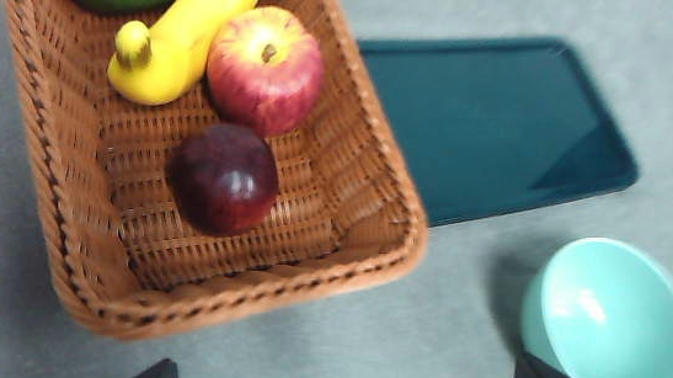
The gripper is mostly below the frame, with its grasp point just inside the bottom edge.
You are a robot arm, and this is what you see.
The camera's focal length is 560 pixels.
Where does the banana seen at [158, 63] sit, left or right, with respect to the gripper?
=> left
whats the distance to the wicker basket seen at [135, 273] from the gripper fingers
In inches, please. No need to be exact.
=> 9in
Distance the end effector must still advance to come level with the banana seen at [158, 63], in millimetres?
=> 209mm
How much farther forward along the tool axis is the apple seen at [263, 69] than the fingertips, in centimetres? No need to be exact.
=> 23cm
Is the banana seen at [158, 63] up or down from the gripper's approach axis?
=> up
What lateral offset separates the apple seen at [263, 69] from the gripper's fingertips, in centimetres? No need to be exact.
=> 5cm to the left
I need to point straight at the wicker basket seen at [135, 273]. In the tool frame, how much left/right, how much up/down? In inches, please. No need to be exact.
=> 5in to the left / 2in down
